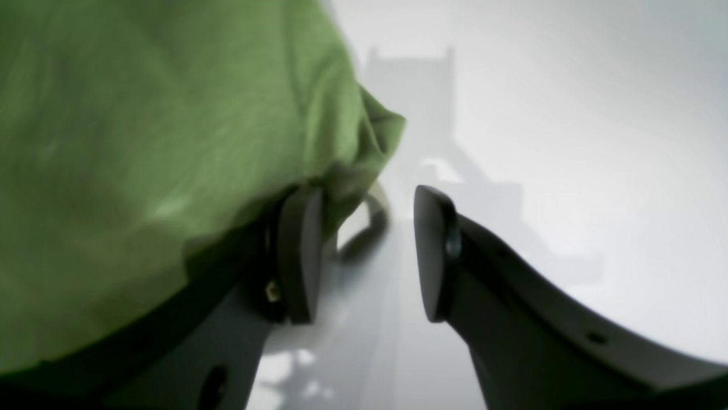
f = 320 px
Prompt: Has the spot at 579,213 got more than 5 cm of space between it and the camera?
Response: Yep.

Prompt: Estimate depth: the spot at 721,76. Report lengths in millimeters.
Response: Roughly 114 mm.

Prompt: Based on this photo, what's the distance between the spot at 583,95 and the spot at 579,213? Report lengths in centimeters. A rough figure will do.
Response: Roughly 4 cm.

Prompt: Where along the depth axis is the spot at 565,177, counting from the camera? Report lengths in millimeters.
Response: Roughly 120 mm.

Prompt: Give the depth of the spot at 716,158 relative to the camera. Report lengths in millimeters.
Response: Roughly 117 mm.

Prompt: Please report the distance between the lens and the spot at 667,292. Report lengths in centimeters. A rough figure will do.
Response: Roughly 12 cm.

